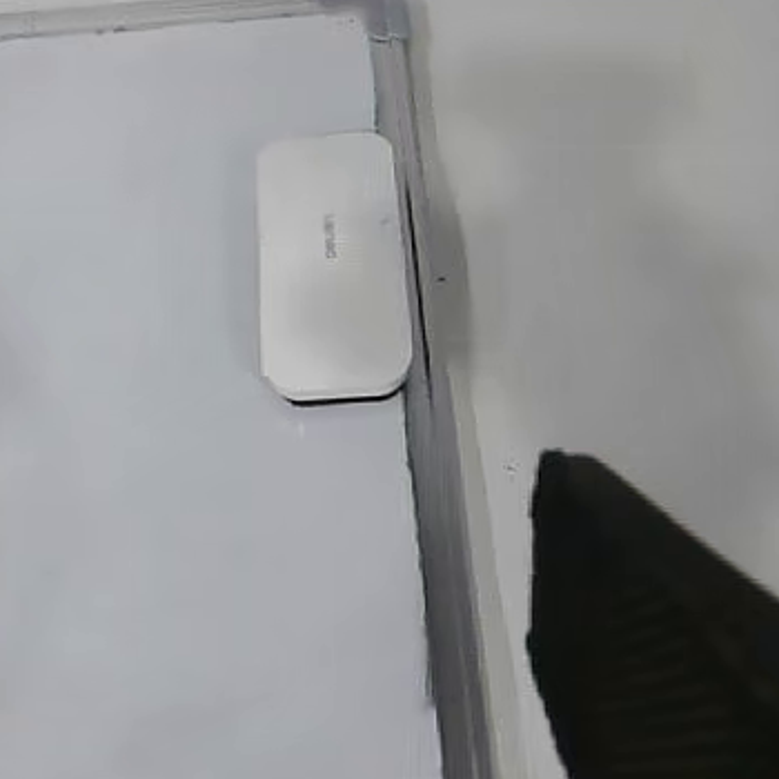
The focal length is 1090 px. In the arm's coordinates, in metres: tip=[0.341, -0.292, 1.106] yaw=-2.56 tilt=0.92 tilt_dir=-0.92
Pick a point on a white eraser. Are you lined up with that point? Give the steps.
White eraser: pixel (337, 341)
Spot straight below the gripper: (317, 771)
Gap right in the picture ≈ 0.016 m
Gap up in the picture ≈ 0.157 m
Picture right, in the arm's axes = (cos(yaw), sin(yaw)) = (cos(-2.56), sin(-2.56)) = (-0.836, -0.549)
Picture up, in the arm's axes = (-sin(yaw), cos(yaw)) = (0.549, -0.836)
Move = gap right * picture right + gap up * picture up = 0.016 * (-0.836, -0.549) + 0.157 * (0.549, -0.836) = (0.073, -0.140) m
Goal = tip + move = (0.341, -0.292) + (0.073, -0.140) = (0.414, -0.432) m
Distance to move = sqrt(0.073^2 + (-0.140)^2) = 0.158 m
Lined up (within 0.02 m)? 0.158 >= 0.02, so no
